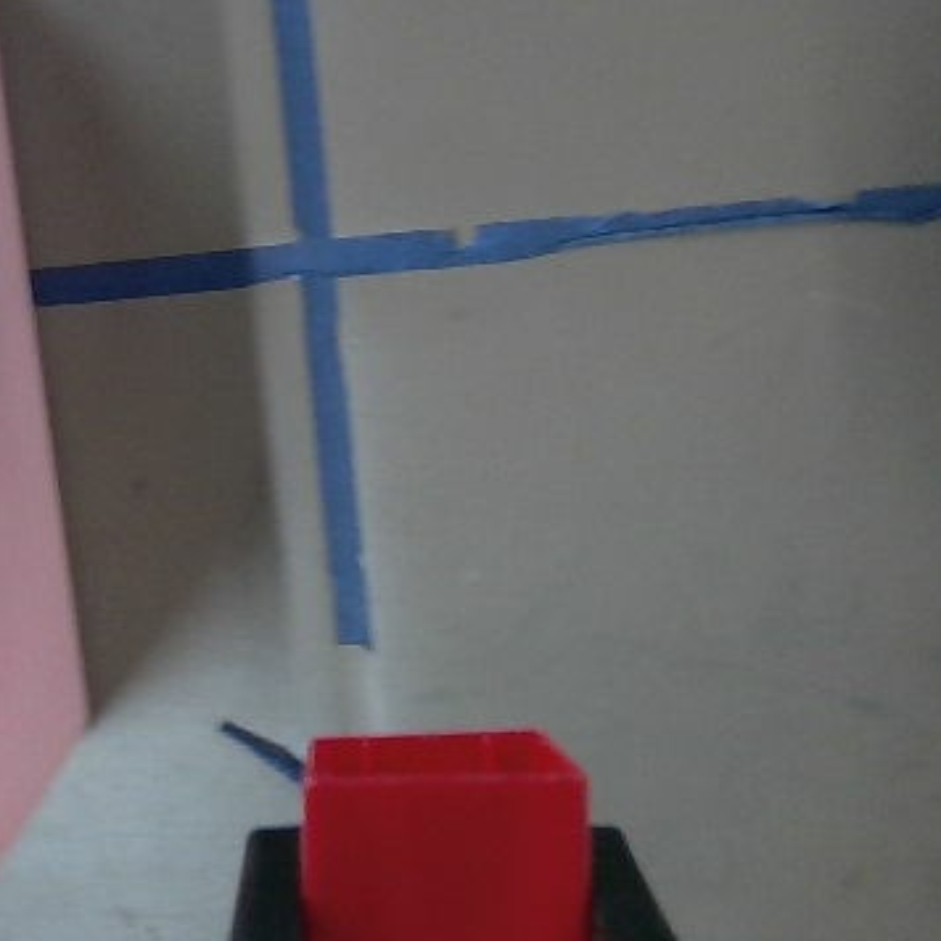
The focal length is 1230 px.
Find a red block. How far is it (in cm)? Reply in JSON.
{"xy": [448, 844], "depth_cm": 14.0}
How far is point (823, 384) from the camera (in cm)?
30.6
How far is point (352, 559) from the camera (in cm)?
34.7
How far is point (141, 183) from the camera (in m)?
0.339
